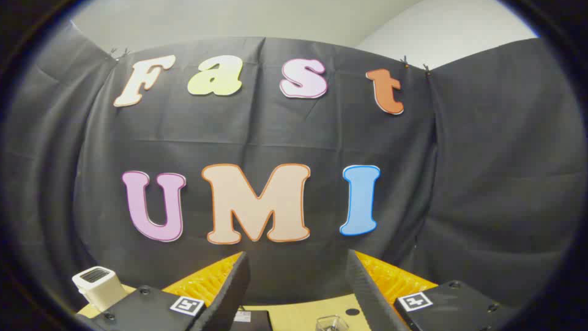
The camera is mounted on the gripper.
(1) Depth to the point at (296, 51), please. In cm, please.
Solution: 75.5
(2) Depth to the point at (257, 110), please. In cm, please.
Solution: 68.8
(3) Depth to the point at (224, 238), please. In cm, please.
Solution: 60.6
